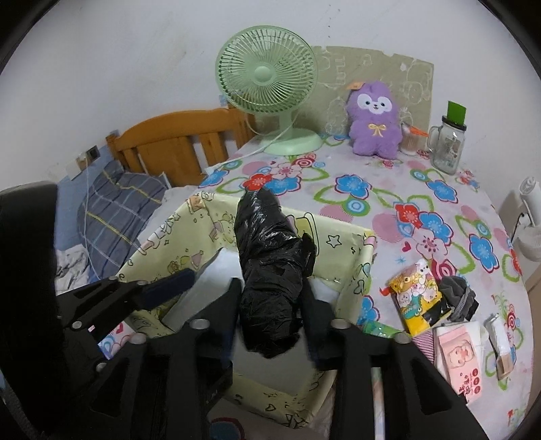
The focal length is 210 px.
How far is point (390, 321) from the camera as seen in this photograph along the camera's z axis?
0.184 meters

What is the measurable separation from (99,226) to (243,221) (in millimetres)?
878

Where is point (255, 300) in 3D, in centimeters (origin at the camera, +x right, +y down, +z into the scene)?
(-0.6, 3.1, 9.0)

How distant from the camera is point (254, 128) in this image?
635 mm

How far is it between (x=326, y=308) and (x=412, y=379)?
0.052 m

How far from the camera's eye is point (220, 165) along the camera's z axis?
488mm

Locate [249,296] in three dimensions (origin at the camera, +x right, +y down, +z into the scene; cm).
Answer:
(-0.9, 3.0, 9.3)

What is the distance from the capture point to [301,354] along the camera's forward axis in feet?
0.578

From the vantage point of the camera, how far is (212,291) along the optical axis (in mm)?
238

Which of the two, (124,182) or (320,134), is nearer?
(320,134)

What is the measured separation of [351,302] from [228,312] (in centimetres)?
7.8

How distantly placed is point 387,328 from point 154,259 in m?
0.239

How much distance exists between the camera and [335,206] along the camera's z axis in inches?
12.90

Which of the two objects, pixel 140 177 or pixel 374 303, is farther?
pixel 140 177

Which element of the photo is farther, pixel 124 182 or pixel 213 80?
pixel 124 182

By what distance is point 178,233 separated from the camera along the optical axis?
211mm

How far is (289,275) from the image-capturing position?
0.334ft

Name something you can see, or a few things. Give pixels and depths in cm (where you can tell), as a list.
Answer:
- green fan (267, 78): 32.2 cm
- pink packet (463, 362)
- purple plush toy (374, 125): 39.9 cm
- yellow snack packet (418, 298): 16.6 cm
- glass jar (446, 149)
